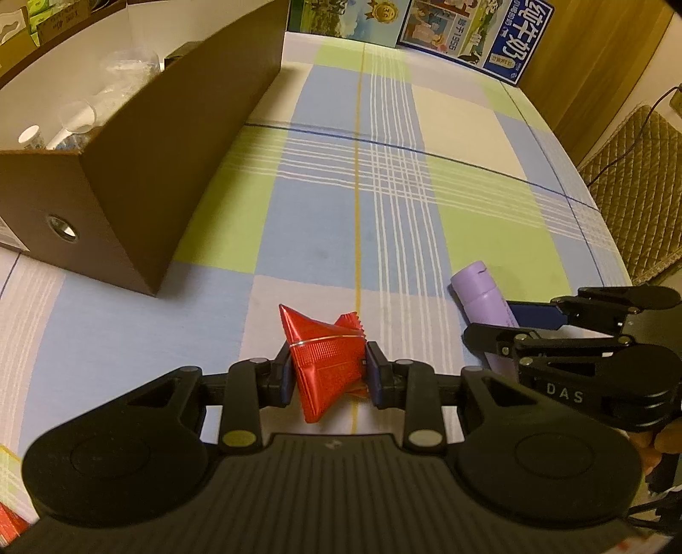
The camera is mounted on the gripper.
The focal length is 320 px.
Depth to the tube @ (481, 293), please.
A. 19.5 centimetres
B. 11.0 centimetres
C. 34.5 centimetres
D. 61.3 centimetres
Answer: A
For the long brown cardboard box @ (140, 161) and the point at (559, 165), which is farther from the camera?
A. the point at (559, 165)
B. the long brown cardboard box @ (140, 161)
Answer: A
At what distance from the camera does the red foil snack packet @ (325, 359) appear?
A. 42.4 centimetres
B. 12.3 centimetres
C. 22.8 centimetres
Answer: B
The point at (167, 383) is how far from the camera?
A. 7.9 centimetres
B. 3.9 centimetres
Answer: A
